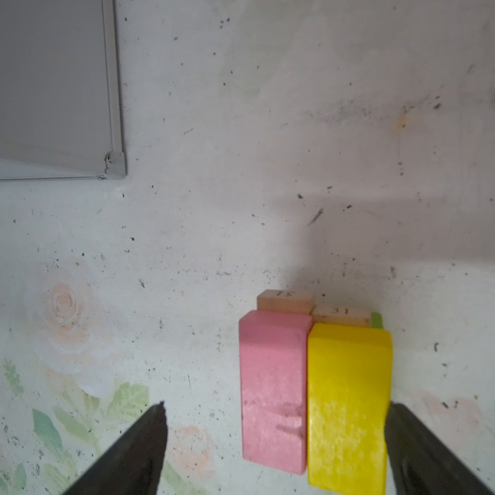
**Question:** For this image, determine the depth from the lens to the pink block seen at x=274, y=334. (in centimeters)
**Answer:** 10.8 cm.

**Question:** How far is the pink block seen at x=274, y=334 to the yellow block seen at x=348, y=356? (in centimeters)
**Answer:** 2.9 cm.

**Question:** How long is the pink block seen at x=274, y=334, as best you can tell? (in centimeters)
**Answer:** 6.2 cm.

